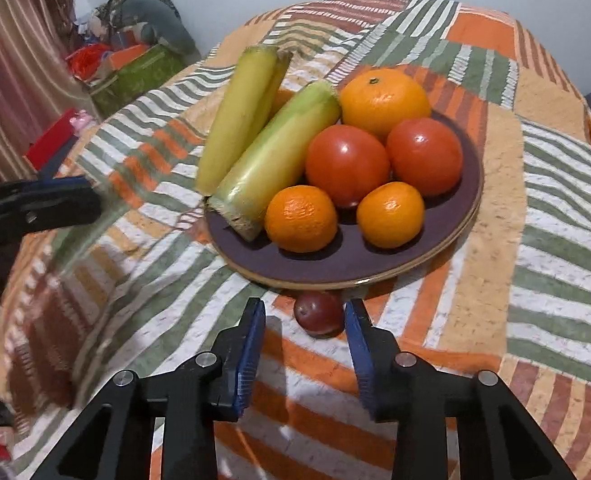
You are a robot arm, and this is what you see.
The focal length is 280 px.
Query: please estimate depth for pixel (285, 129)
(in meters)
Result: It's roughly 0.153 meters from the lens.
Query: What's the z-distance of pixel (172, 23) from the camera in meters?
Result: The camera is 1.022 meters from pixel (172, 23).
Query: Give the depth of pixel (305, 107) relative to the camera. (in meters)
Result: 0.157 meters or so.
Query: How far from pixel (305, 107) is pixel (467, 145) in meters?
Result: Around 0.107 meters.
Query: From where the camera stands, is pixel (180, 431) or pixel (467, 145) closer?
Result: Pixel (180, 431), I think.
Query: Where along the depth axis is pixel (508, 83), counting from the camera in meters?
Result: Close to 0.223 meters.
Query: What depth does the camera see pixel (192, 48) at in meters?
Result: I'd estimate 1.200 meters.
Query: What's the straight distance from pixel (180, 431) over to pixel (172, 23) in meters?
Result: Looks like 1.649 meters.
